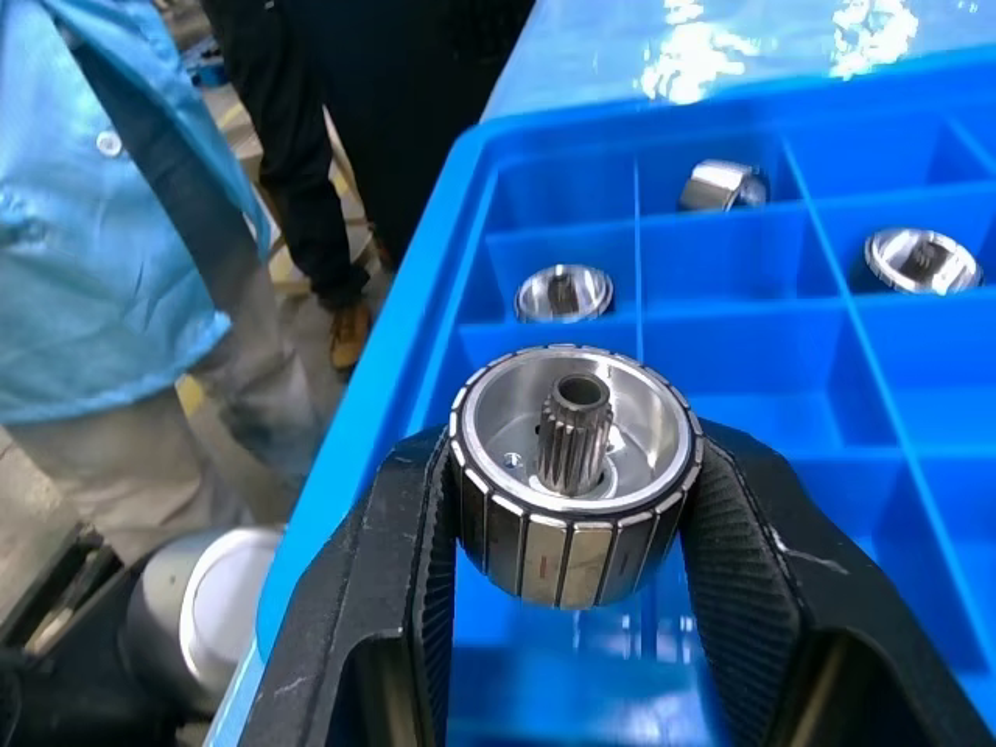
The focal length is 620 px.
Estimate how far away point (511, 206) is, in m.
0.244
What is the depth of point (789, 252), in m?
0.197
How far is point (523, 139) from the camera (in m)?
0.232
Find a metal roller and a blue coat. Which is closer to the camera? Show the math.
Metal roller: at (575, 469), depth ≈ 7.9 cm
Blue coat: at (94, 234), depth ≈ 46.5 cm
Compare the depths: 7.9 < 46.5
Answer: metal roller
